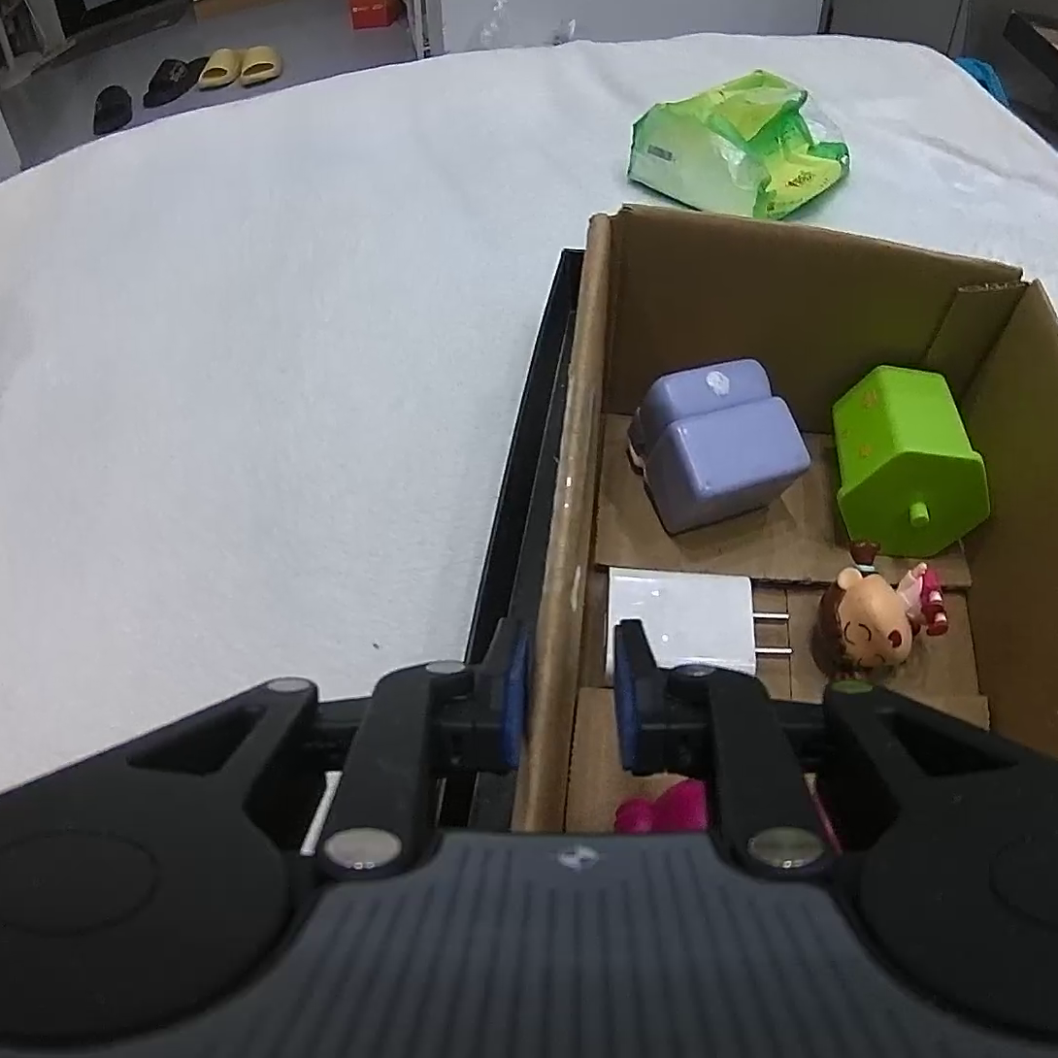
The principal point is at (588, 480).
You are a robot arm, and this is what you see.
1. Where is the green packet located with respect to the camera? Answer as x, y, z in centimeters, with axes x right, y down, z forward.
(8.7, -16.7, 35.1)
